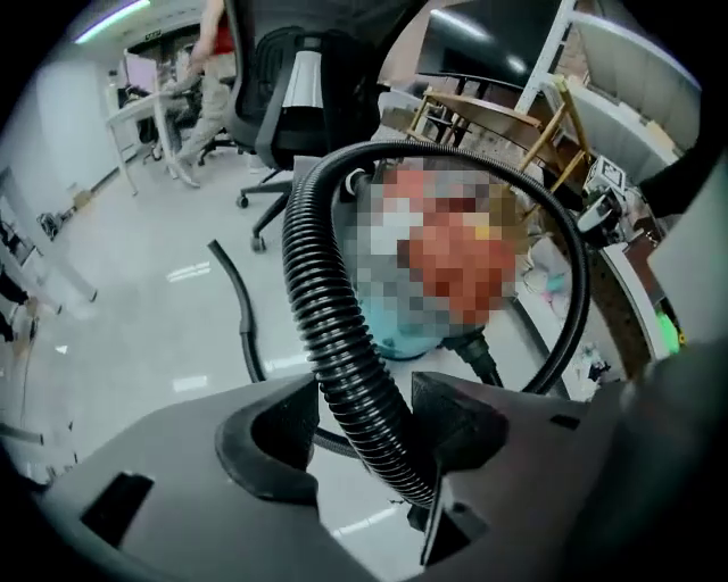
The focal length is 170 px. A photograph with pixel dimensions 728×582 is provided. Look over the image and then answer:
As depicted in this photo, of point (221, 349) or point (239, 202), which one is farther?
point (239, 202)

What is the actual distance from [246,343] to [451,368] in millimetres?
681

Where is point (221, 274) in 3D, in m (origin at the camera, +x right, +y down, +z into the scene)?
(-0.543, -0.059, 0.539)

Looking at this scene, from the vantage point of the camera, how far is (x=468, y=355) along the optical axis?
290 millimetres

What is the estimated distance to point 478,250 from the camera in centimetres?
18.2

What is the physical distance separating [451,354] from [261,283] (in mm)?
743

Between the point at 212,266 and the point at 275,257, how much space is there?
266mm

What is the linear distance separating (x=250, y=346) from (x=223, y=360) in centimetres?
9.6

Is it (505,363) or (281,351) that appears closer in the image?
(281,351)

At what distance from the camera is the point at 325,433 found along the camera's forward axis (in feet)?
1.211

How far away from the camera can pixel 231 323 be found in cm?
46.2

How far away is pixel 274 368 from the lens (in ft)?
1.413

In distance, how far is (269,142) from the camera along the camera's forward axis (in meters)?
0.336

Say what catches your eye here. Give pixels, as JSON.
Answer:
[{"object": "white desk", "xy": [141, 114]}, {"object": "black office chair", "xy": [284, 97]}, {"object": "light strip", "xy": [113, 18]}]

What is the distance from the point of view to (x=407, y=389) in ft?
1.570

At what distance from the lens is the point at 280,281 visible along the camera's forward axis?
1.916 feet

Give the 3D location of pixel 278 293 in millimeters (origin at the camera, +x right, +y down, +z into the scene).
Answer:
(-301, 13, 559)

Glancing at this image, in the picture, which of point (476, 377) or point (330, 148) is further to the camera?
point (476, 377)
